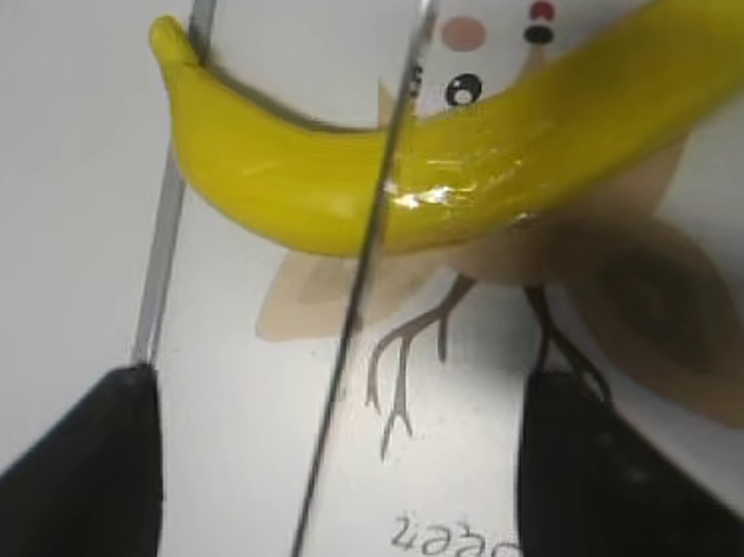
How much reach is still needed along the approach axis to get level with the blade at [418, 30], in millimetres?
186 millimetres
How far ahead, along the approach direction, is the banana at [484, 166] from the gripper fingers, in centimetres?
13.2 centimetres
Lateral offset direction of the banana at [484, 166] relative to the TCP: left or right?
Right
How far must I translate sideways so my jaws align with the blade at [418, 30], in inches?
1.0 inches to the right
